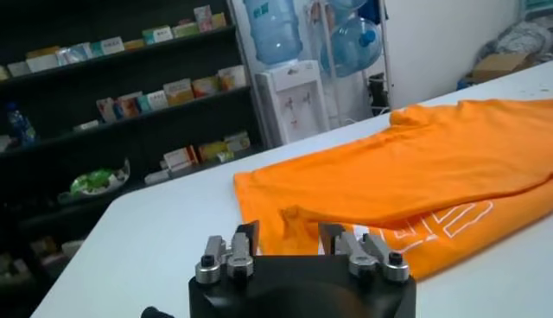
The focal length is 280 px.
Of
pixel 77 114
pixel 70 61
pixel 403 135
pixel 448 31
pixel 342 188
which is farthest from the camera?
pixel 448 31

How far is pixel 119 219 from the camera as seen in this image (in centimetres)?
48.0

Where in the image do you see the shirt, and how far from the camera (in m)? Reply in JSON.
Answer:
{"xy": [415, 174], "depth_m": 0.384}

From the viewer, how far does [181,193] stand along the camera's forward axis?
51.3 cm

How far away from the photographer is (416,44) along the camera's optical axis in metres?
2.044

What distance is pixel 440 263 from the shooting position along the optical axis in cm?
23.6

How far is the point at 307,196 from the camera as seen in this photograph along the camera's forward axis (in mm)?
398

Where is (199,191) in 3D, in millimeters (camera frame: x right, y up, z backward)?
(-143, -53, -506)

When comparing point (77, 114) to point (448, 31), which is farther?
point (448, 31)

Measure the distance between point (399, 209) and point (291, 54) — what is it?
1.393 meters

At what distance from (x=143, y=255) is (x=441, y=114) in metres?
0.567

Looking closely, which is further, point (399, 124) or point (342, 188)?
point (399, 124)

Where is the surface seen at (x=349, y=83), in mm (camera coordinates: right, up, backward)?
(495, 548, -1993)

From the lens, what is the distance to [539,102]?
49.2 centimetres

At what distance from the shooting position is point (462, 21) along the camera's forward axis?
2078mm

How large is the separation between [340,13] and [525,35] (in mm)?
1532

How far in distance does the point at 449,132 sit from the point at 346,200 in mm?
248

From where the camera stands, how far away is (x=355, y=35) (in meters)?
1.505
